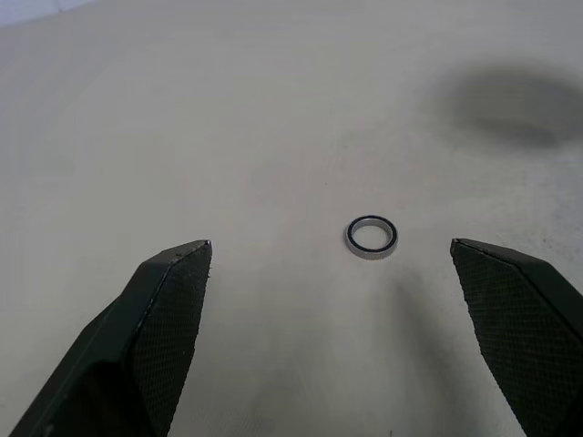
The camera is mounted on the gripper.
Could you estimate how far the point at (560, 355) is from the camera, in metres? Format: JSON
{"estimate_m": 0.061}
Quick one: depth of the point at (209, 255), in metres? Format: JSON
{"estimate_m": 0.100}
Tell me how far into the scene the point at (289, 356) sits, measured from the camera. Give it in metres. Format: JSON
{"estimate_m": 0.115}
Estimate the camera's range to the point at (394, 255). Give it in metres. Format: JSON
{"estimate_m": 0.137}
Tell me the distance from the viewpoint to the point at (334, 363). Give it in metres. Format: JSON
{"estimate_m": 0.112}
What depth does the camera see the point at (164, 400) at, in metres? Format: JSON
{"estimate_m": 0.069}
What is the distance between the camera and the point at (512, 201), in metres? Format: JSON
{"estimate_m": 0.148}
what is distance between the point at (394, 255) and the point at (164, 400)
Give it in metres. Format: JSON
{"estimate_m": 0.096}
